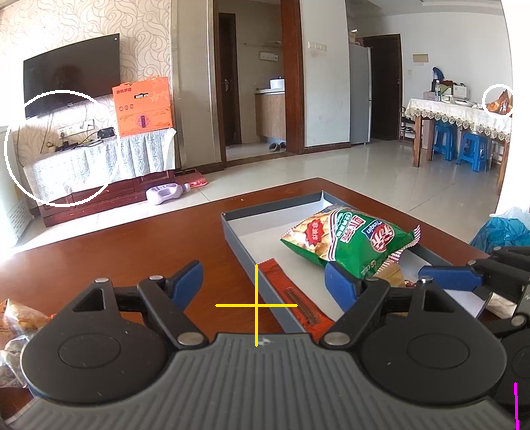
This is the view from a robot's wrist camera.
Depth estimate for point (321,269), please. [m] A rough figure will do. 0.3 m
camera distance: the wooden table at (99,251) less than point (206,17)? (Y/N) Y
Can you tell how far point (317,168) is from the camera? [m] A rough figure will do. 2.3 m
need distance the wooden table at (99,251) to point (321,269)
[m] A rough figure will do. 0.3 m
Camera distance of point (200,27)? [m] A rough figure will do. 1.8 m
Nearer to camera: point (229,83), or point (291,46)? Point (291,46)
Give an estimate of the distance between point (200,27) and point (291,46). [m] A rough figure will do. 1.1 m
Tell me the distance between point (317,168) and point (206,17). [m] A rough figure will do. 1.8 m
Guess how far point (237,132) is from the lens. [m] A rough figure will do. 3.7 m
